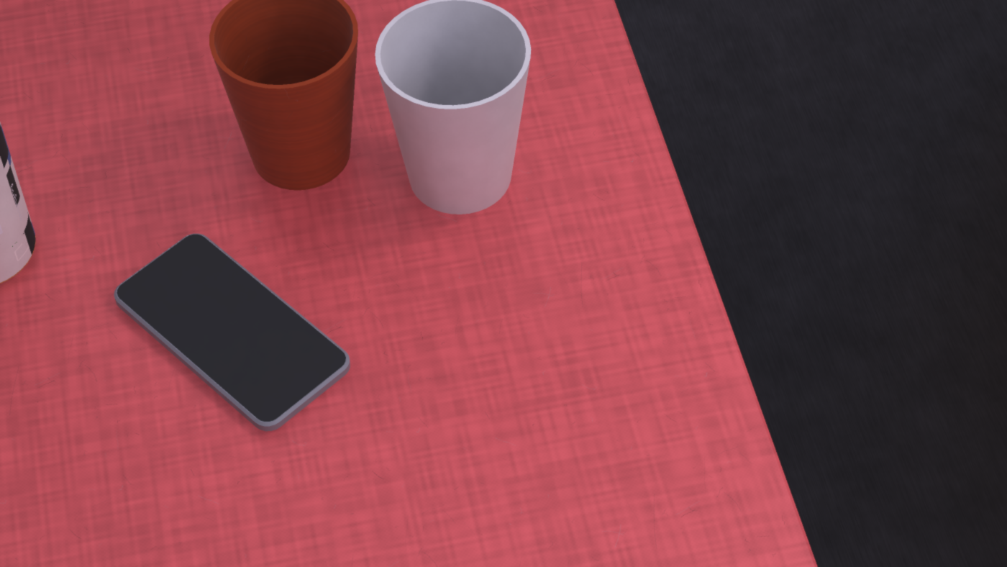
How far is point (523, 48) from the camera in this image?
4.021ft

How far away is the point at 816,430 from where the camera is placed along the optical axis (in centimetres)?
230.3

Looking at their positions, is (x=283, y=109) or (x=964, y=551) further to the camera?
(x=964, y=551)

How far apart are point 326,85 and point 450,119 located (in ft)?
0.259

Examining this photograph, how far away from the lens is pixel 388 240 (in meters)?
1.272

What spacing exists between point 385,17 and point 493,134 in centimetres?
20.3

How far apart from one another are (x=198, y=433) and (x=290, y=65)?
25.2 centimetres

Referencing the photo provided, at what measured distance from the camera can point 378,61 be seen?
1.213m

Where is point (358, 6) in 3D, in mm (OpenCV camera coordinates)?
(-97, -185, 1396)

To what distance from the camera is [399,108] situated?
1210 mm

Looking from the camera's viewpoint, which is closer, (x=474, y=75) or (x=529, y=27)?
(x=474, y=75)

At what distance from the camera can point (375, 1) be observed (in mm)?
1399

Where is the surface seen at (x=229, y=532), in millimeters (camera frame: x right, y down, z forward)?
(-150, 136, 1147)

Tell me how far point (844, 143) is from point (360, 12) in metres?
1.276

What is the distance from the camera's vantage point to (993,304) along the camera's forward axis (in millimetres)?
2404

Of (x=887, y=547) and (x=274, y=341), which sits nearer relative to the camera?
(x=274, y=341)

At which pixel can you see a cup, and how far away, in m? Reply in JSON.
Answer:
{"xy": [455, 71], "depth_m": 1.280}

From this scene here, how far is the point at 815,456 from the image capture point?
228.2 centimetres
